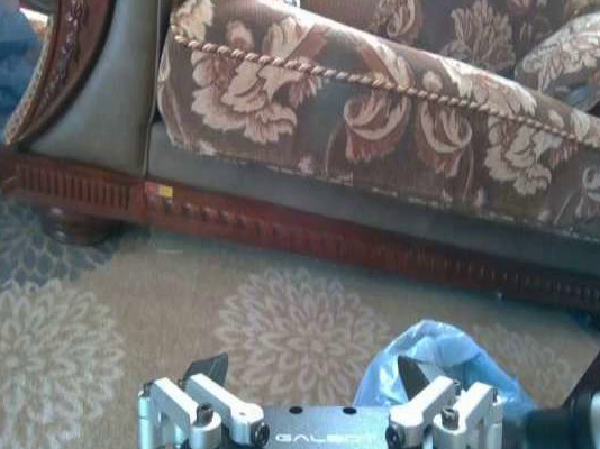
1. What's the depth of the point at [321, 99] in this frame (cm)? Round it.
~69cm
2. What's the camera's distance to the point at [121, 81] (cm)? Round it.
~68cm
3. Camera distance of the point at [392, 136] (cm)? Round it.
~73cm
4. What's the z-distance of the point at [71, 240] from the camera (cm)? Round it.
~81cm
